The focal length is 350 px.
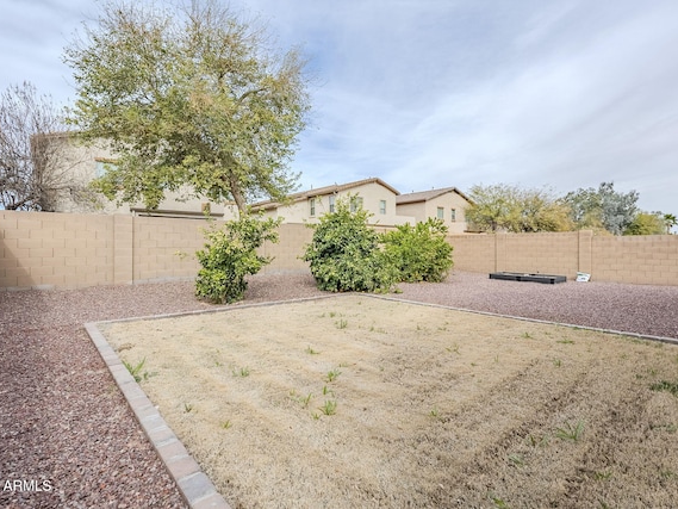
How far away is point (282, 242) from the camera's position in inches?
489

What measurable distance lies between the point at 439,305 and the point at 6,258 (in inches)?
370

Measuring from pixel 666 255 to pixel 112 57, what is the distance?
19025 millimetres

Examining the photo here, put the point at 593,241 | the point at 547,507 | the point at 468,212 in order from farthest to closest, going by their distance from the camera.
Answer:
the point at 468,212
the point at 593,241
the point at 547,507

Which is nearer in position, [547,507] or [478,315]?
[547,507]

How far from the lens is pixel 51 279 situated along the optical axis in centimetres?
823

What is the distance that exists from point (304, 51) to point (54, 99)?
10455mm

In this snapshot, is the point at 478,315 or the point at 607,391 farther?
the point at 478,315

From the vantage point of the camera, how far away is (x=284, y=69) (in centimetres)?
1352

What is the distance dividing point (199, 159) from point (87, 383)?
34.8 ft

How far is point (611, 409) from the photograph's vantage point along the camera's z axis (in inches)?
108

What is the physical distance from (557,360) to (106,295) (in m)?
8.80

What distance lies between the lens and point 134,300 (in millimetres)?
7549

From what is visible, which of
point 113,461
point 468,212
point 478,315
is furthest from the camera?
point 468,212

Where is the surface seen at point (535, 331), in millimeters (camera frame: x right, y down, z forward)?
(2995, 1180, 5201)

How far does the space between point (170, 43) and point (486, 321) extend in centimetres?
1320

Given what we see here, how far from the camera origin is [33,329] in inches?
205

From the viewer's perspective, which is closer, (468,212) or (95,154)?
(95,154)

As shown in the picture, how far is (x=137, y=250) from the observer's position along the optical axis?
9.35 meters

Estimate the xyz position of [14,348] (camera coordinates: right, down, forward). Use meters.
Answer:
(-3.97, 1.16, 4.34)

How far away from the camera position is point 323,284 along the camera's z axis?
9.58 metres

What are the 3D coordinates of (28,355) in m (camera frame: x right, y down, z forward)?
(-3.63, 1.18, 4.13)

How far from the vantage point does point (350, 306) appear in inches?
293
